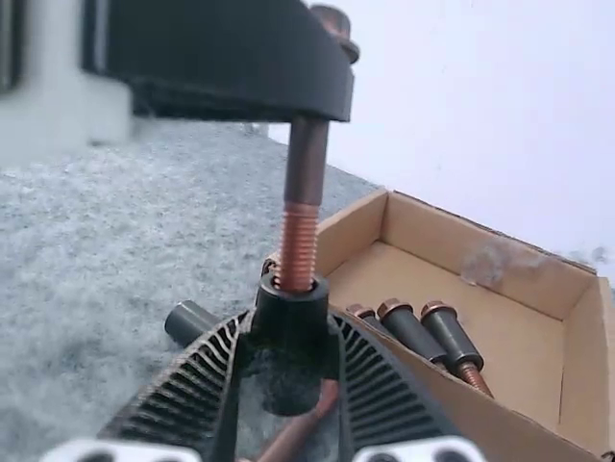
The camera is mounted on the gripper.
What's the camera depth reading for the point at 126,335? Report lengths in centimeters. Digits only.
19.4
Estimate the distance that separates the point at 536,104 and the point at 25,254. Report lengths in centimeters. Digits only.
38.0
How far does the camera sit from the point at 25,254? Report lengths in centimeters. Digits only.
22.5
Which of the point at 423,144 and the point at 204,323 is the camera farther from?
point at 423,144
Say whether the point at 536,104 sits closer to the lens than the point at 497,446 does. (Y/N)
N.
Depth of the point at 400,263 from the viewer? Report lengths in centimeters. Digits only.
31.1
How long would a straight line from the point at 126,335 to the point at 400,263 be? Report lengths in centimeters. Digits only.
18.7
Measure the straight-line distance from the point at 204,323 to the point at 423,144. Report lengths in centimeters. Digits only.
30.1
